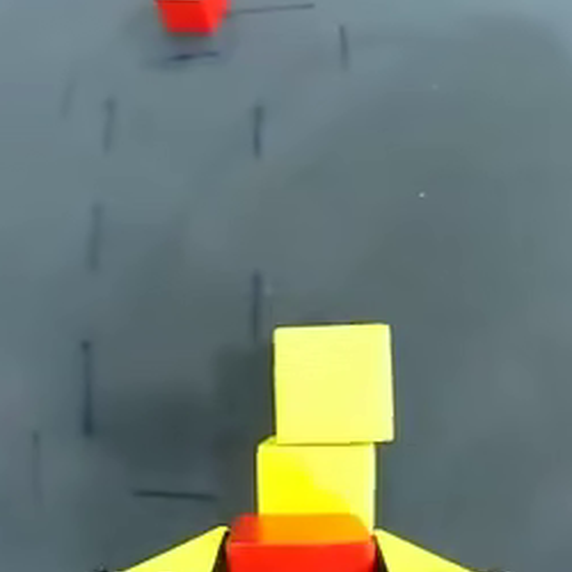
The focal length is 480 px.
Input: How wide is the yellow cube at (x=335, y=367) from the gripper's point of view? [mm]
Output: 30 millimetres
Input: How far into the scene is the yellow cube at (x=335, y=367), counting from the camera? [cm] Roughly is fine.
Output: 12 centimetres
